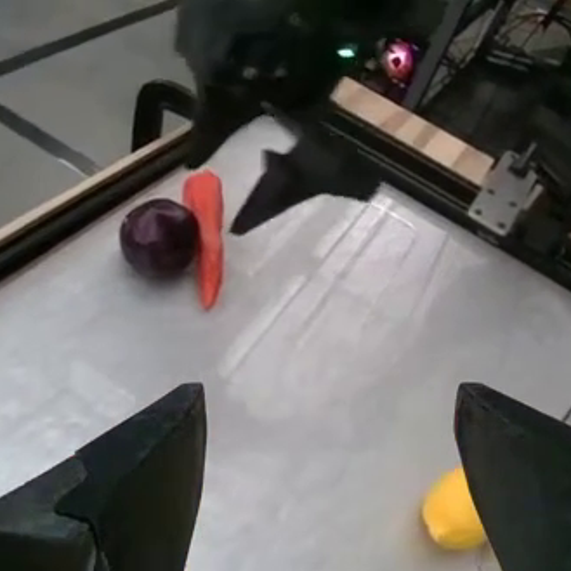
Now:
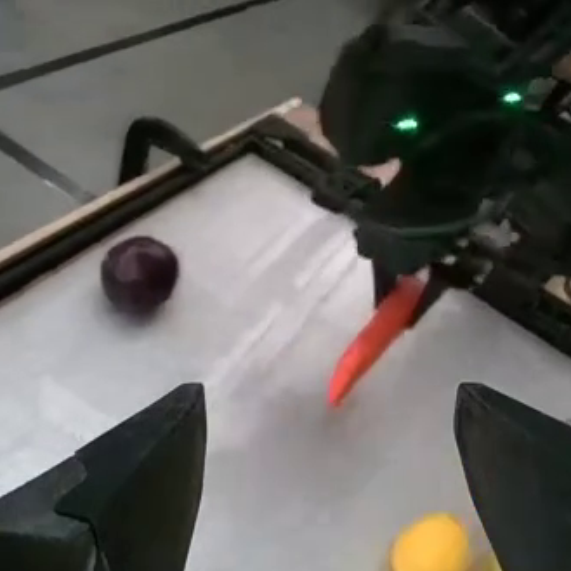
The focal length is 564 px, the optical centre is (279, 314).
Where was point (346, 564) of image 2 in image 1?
[376, 517]
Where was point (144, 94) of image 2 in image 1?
[154, 68]
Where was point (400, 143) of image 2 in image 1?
moved
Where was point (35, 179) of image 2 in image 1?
[49, 158]
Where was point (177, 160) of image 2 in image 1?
[190, 123]
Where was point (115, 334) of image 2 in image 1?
[136, 298]
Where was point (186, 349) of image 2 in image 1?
[211, 312]
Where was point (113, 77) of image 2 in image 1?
[122, 52]
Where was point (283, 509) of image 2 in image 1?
[311, 464]
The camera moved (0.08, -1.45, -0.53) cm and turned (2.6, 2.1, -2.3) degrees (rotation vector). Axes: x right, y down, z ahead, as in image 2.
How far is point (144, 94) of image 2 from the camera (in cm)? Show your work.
In image 1: (154, 68)
Lens distortion: small
With the camera's turn undone = (154, 68) rotated by (-2.6, -2.1, 2.3) degrees = (144, 91)
Shift in y = 91 - 94 = -3 px, too small to triangulate
Depth: about 236.0 cm
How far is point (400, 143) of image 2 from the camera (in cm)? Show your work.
In image 1: it moved, so can't triangulate
Depth: about 31.1 cm
